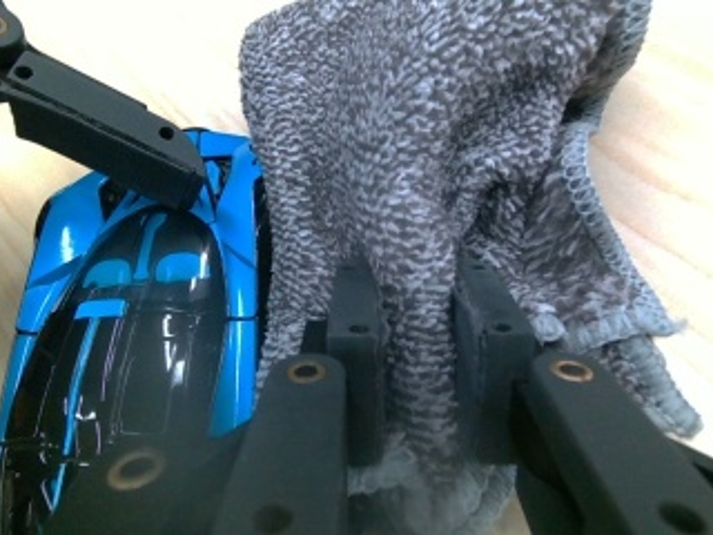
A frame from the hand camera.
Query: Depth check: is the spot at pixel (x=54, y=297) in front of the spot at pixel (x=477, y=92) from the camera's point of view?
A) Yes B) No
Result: B
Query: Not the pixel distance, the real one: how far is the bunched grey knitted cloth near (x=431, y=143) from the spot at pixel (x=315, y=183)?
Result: 2.7 centimeters
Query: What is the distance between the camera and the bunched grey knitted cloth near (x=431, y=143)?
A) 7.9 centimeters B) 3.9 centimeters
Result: A
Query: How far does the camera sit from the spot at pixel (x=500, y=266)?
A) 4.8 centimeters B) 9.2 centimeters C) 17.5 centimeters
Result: B
